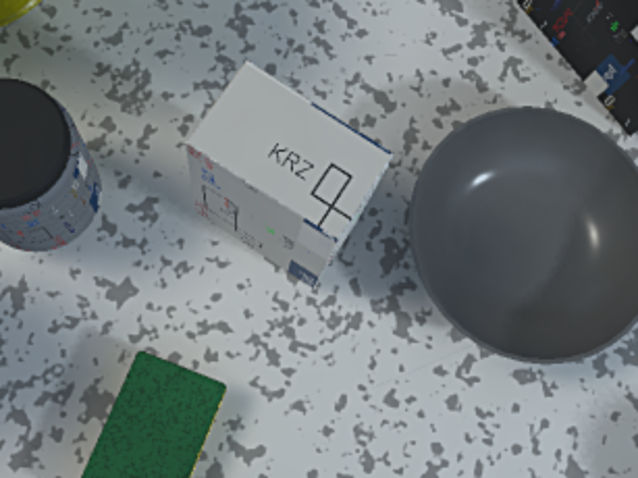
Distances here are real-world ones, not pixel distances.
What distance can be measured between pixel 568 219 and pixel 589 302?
6.1 centimetres

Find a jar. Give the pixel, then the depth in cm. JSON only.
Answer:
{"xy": [15, 165], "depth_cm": 51.2}

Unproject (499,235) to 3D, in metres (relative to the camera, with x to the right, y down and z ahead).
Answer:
(0.127, -0.003, 0.649)

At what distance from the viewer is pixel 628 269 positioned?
0.628 m

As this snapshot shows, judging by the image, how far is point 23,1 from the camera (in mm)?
651

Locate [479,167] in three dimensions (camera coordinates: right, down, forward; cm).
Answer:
(11.3, -5.1, 64.8)

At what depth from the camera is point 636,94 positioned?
0.635 meters

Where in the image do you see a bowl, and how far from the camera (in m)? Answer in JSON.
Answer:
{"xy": [535, 235], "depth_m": 0.651}

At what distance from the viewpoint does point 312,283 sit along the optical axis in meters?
0.620

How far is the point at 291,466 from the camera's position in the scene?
2.002 feet

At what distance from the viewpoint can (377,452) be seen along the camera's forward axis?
2.022ft

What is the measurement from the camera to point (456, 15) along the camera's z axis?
68.6cm

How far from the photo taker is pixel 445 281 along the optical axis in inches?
24.65
